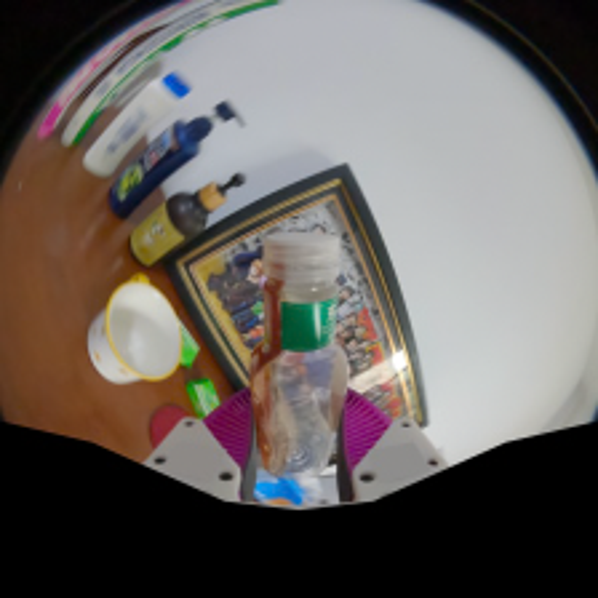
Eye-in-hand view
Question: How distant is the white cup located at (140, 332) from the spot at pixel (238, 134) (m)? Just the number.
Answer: 0.386

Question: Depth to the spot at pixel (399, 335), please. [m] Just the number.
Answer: 0.398

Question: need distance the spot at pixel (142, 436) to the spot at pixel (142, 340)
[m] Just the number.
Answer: 0.123

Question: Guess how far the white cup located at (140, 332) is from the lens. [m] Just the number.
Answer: 0.232

